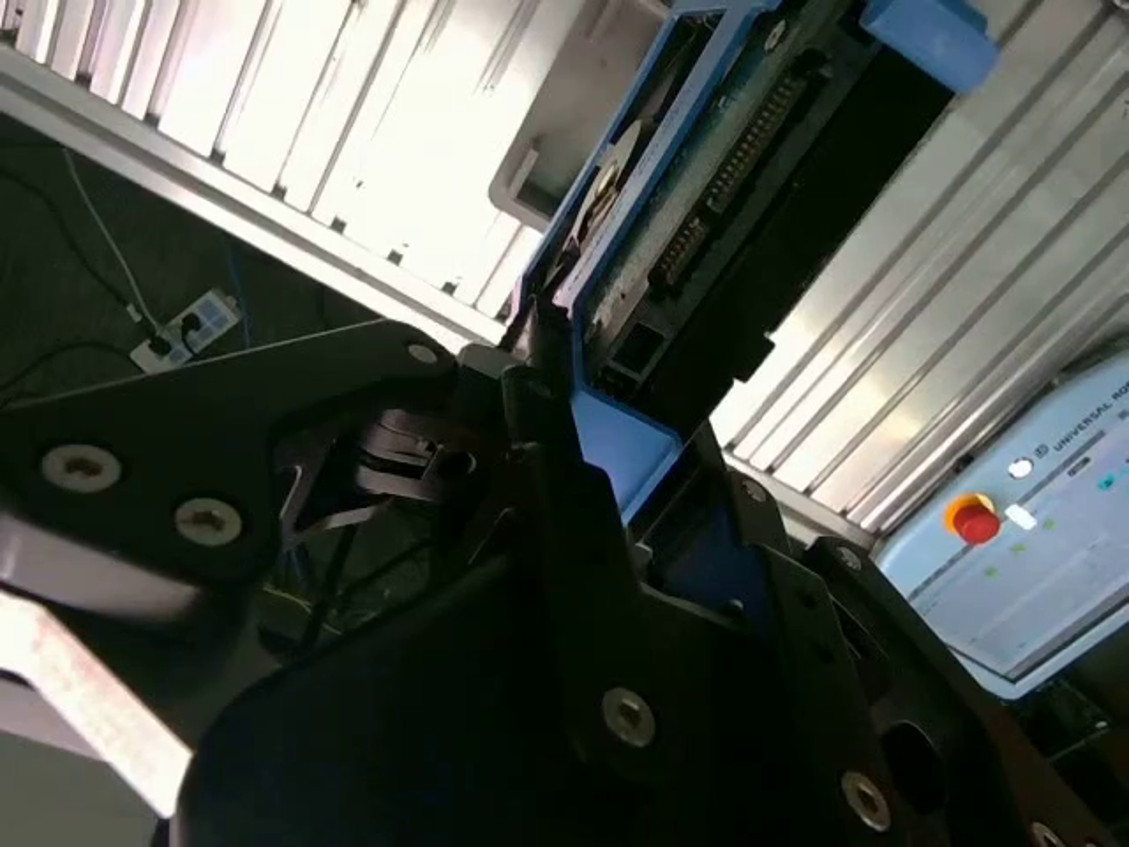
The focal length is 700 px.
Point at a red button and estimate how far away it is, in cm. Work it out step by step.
Position in the image: (974, 521)
Endpoints: (960, 509), (990, 539)
Apparent span = sqrt((990 - 960)^2 + (539 - 509)^2) = 42 px
True span ≈ 2.9 cm
Depth = focal length * true span / apparent span = 700 * 2.9 / 42 = 48.3 cm
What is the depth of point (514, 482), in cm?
9.1
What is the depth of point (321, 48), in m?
0.395
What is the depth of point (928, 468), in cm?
54.2
